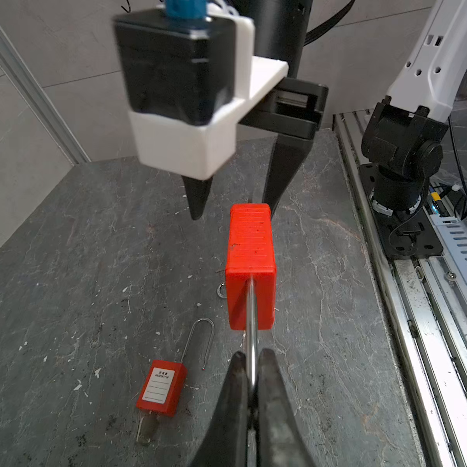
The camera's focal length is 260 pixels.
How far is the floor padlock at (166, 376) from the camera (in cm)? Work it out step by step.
Physical size ≈ 4.3 cm
Edges: (151, 366), (182, 387)
Apparent size = √((182 - 151)² + (387 - 366)²) = 37 px
Depth = focal length × physical size / apparent size = 260 × 4.3 / 37 = 30.2 cm
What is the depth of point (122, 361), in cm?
33.2
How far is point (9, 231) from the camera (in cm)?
57.6
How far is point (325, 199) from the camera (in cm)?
45.9
